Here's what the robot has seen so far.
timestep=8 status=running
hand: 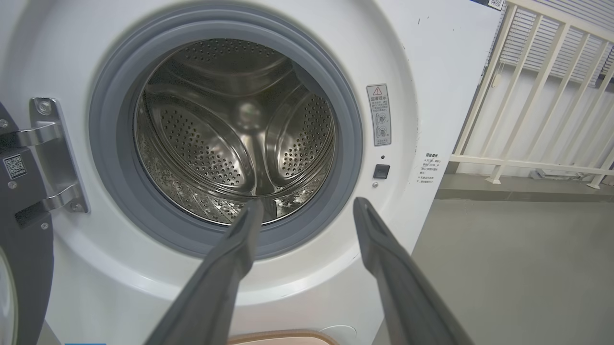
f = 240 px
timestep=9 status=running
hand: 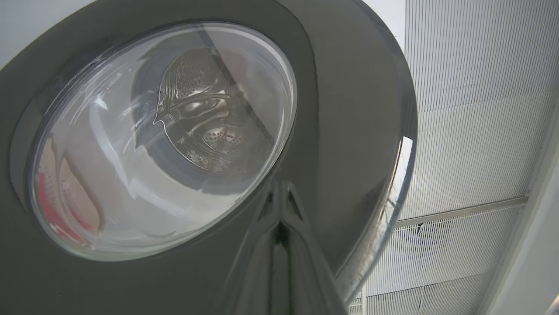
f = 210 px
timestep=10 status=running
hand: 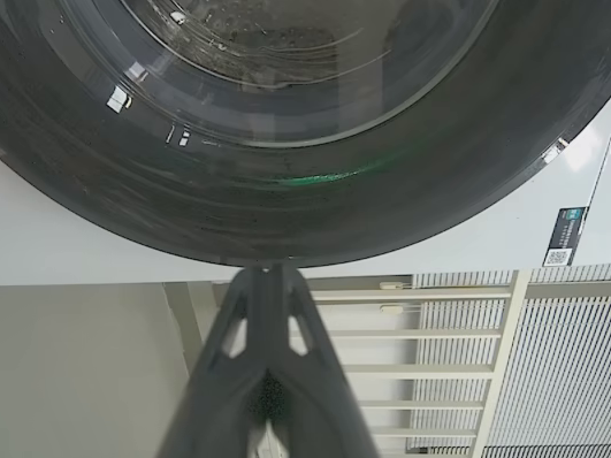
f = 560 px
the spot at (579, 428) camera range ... 2.176m
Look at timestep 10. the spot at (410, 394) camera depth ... 2.016m
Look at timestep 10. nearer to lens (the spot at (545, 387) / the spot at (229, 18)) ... The spot at (229, 18)
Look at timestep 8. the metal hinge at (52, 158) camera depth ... 0.246m
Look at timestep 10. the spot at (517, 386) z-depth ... 2.043m
